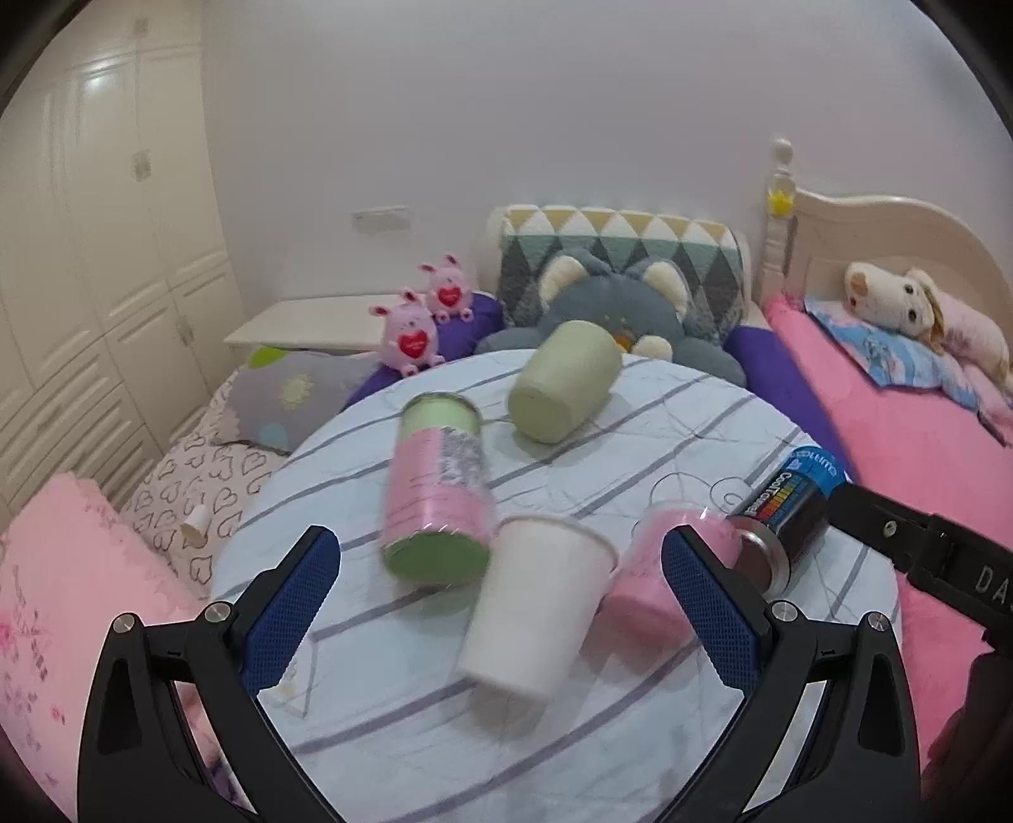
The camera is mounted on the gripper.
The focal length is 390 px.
[request] With 12 o'clock as straight ahead, which is closer to the direction of the black-and-blue can located at [789, 513] for a viewer at the camera looking where it looks: 3 o'clock or 9 o'clock?
[reply] 3 o'clock
[request] Tracing a straight line with your finger from the grey plush cat toward the pink-and-green can located at [440, 501], do you move right or left?
[reply] left
[request] Stretching a string straight from the camera to each, which of the black-and-blue can located at [789, 513] or the grey plush cat needs more string?
[reply] the grey plush cat
[request] To move the grey plush cat onto the spot of the pink-and-green can located at [440, 501] by the shortest path, which way does it go in the image, left or right?
[reply] left
[request] To focus on the grey plush cat instead of the black-and-blue can located at [789, 513], should a photographer set the lens farther or nearer?
[reply] farther
